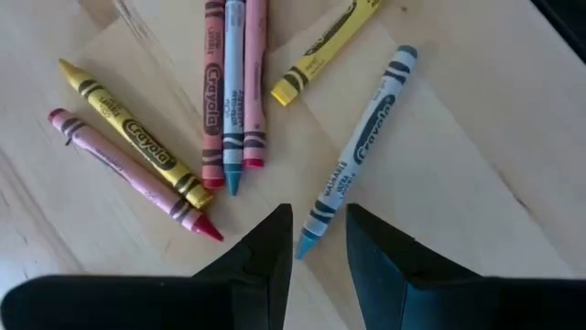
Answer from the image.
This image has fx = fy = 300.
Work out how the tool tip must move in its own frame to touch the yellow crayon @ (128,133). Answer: 8.0 centimeters to the left, 2.7 centimeters up and 2.4 centimeters forward.
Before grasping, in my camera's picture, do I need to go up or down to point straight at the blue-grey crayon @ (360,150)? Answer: Up.
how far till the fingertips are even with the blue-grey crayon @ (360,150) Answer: 1.3 centimeters.
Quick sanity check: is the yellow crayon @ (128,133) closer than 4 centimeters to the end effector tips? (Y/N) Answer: N.
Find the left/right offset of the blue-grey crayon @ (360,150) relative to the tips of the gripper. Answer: 1.5 centimeters to the right.
